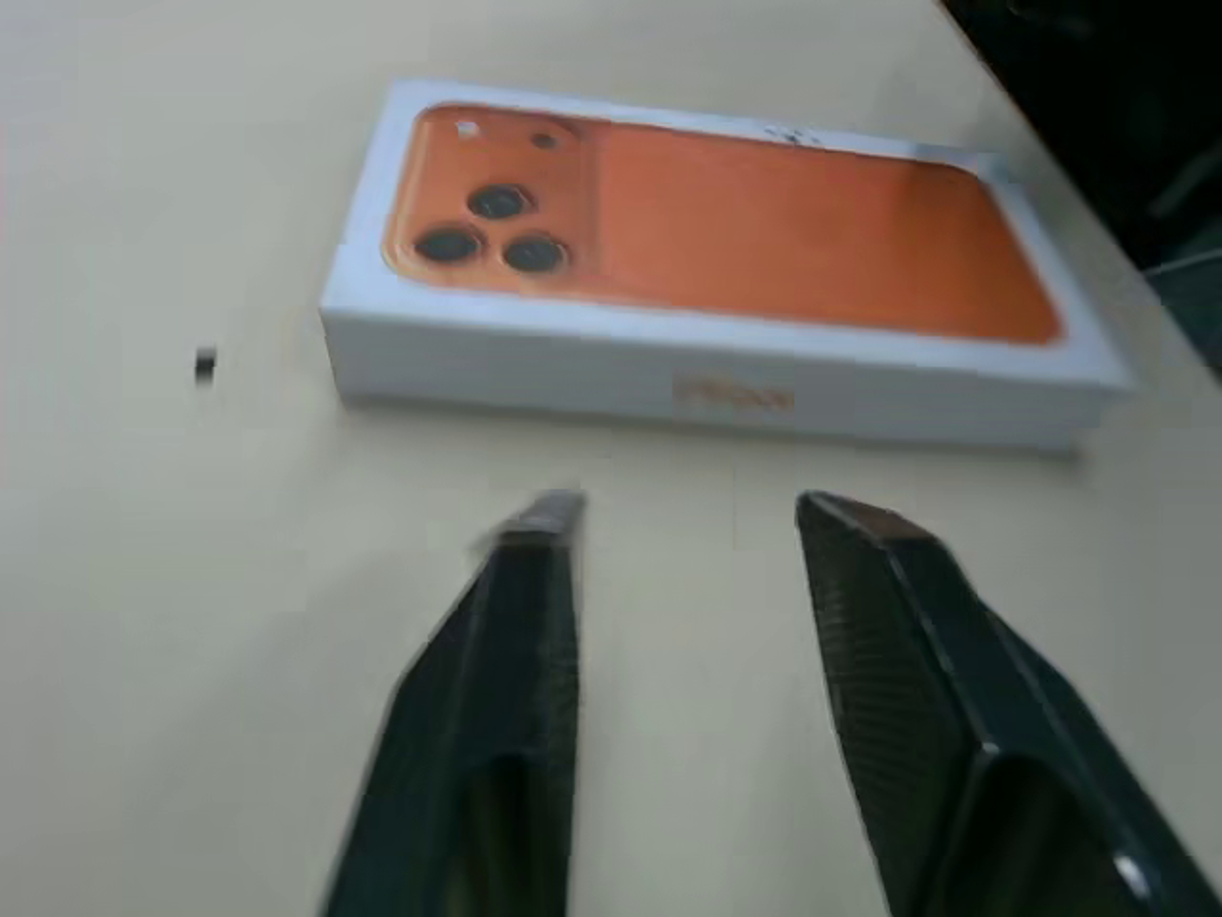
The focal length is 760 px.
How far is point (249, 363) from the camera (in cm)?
18.0
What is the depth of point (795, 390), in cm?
17.6
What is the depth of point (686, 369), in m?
0.171
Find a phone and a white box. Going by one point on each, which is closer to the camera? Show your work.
Phone: pixel (516, 201), depth ~ 18.6 cm
White box: pixel (405, 339), depth ~ 16.4 cm
Depths: 16.4 < 18.6
Answer: white box
